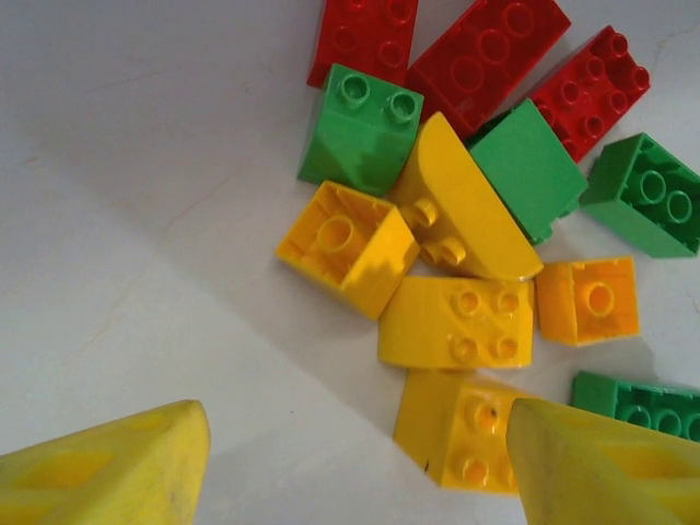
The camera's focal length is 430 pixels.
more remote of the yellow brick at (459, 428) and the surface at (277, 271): The surface at (277, 271).
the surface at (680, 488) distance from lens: 6 cm.
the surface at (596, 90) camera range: 17 cm.
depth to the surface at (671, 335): 20 cm.
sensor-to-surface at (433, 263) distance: 16 cm.
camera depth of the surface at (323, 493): 15 cm.
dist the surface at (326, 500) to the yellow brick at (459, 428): 6 cm.
